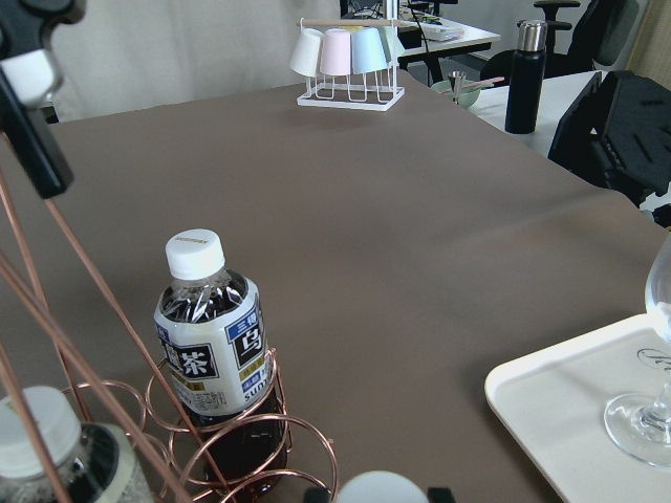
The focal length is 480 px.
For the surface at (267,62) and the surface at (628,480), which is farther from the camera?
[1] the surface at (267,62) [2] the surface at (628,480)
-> 1
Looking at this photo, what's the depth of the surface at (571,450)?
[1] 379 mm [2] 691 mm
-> 1
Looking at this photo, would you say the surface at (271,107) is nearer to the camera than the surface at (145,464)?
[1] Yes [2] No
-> 2
